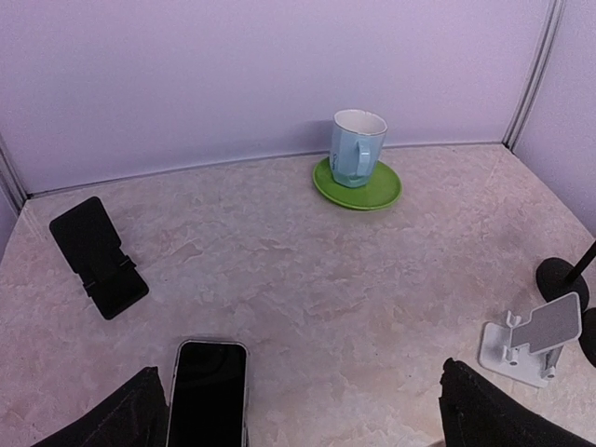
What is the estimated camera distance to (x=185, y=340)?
1.102ft

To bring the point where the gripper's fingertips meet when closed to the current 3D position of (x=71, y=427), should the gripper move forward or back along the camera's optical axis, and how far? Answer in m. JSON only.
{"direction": "back", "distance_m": 0.040}

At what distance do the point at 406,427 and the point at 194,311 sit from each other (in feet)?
0.88

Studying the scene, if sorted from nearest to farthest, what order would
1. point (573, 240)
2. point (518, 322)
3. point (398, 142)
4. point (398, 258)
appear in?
1. point (518, 322)
2. point (398, 258)
3. point (573, 240)
4. point (398, 142)

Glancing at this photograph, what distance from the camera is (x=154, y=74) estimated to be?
452mm

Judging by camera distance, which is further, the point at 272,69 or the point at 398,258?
the point at 272,69

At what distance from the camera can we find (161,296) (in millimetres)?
373

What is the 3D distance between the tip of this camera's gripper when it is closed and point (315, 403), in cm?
24.1

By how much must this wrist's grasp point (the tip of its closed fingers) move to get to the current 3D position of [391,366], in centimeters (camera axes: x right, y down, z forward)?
(10.0, 10.6, 23.5)

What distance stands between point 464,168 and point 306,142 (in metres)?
0.34

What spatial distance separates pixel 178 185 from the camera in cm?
52.5

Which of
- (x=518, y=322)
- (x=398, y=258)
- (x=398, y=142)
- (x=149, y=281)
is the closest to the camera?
(x=518, y=322)

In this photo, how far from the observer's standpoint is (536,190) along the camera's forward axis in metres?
0.60

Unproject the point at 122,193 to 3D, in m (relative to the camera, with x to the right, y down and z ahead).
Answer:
(-0.301, -0.052, 0.505)

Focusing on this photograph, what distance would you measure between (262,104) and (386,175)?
9.83 inches

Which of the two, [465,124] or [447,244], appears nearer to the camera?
[447,244]

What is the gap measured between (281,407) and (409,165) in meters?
0.50

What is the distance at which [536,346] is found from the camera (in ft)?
0.89

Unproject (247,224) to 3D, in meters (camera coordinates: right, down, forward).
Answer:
(-0.075, 0.002, 0.471)

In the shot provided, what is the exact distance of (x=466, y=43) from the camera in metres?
0.55

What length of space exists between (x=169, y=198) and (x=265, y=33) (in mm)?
307

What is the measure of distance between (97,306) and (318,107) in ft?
1.60

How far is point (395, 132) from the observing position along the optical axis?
0.67 m

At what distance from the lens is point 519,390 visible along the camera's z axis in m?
0.30

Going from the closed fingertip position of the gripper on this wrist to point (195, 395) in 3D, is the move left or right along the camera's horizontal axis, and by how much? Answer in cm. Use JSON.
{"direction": "left", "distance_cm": 10.0}

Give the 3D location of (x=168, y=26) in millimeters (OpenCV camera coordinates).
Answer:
(-197, -296, 406)

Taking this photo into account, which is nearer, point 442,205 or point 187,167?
point 442,205
